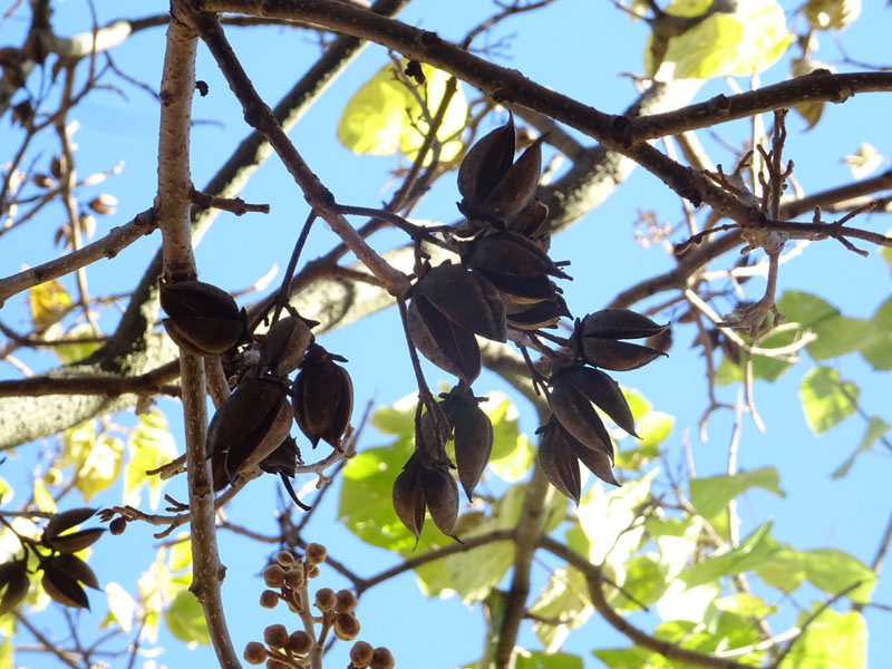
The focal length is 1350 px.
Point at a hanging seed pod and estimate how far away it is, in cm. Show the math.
Position in the image: (468, 436)
Endpoints: (461, 386), (471, 497)
Size in the image = √((471 − 461)² + (497 − 386)²) = 111 px
Physical size ≈ 4.1 cm
Depth = focal length × physical size / size in the image = 1350 × 4.1 / 111 = 49.9 cm
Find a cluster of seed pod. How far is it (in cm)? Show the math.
Position in the image: (514, 313)
Endpoints: (454, 534), (511, 119)
Size in the image = √((511 − 454)² + (534 − 119)²) = 419 px
Physical size ≈ 14.7 cm
Depth = focal length × physical size / size in the image = 1350 × 14.7 / 419 = 47.4 cm
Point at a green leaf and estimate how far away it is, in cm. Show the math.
Position in the image: (400, 115)
Endpoints: (338, 122), (466, 107)
Size in the image = √((466 − 338)² + (122 − 107)²) = 129 px
Physical size ≈ 7.3 cm
Depth = focal length × physical size / size in the image = 1350 × 7.3 / 129 = 76.4 cm
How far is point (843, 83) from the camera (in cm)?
43.0
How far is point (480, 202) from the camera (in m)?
0.471
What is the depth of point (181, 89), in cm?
48.7
